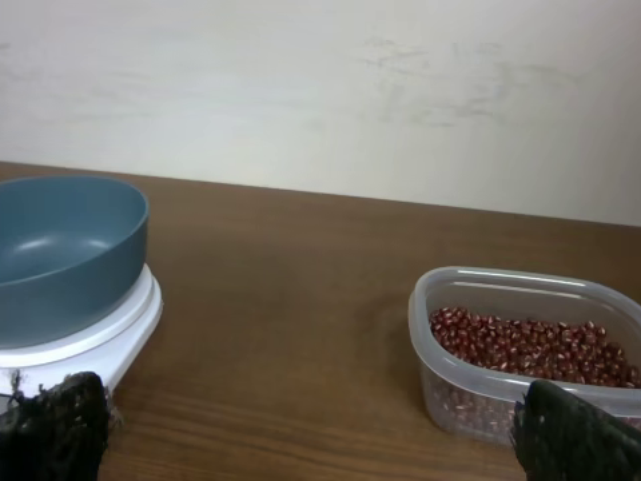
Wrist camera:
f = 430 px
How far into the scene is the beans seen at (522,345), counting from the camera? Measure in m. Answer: Roughly 0.312 metres.
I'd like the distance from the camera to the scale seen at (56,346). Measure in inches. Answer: The camera is 11.3 inches from the scale seen at (56,346).
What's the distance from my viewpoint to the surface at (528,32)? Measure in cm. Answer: Somewhere near 50.4 centimetres.
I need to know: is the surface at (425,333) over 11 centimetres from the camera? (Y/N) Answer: Y
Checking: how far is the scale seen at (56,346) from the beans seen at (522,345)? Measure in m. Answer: Roughly 0.323 metres.
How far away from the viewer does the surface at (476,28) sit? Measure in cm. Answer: Roughly 51.0 centimetres.
